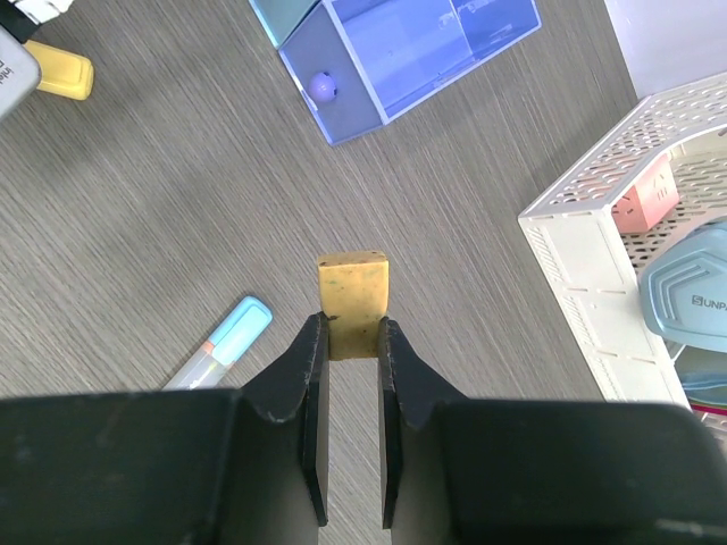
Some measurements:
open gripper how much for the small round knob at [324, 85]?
19 mm.

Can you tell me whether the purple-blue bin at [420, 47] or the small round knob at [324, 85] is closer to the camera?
The small round knob.

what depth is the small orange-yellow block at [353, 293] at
135 mm.

